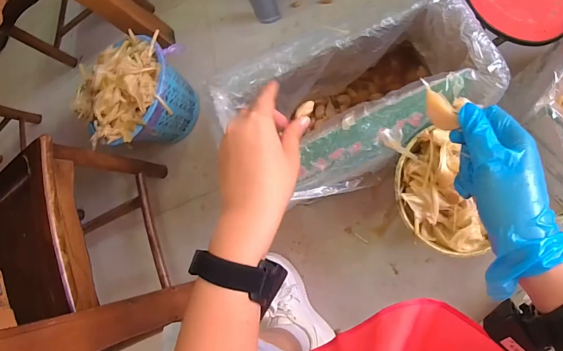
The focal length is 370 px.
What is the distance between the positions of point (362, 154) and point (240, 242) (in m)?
0.324

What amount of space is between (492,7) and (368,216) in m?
0.499

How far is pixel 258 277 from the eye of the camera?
0.288m

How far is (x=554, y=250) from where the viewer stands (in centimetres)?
18.4

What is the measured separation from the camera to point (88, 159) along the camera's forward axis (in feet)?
2.256

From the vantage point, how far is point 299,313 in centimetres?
71.8

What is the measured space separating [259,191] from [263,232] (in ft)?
0.109

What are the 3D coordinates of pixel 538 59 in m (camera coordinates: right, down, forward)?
(0.439, -0.214, 0.506)

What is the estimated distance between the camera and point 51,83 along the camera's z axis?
48.07 inches

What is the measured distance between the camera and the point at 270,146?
1.021 ft

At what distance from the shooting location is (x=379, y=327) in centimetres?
45.7

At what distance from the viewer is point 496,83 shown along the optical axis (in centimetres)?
45.1

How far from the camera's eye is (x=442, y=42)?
20.80 inches

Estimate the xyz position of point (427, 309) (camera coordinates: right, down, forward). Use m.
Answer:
(0.204, 0.196, 0.474)

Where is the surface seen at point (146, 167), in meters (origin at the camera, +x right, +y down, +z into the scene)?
(-0.337, -0.020, 0.868)
